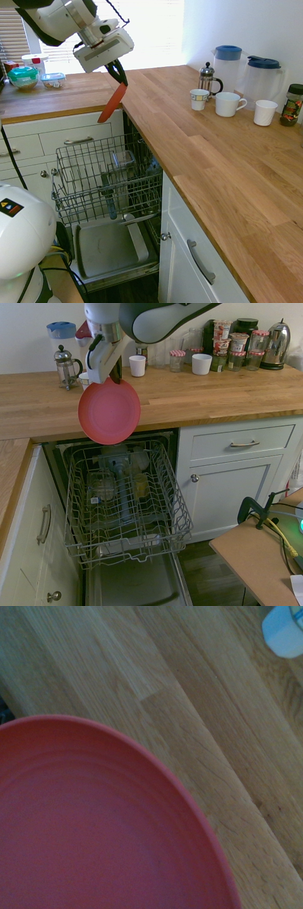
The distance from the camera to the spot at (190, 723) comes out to 377 millimetres.
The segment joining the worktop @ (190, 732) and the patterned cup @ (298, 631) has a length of 164 millimetres.
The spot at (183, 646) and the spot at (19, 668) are 169 millimetres apart.
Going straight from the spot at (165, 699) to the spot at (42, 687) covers 117 millimetres.
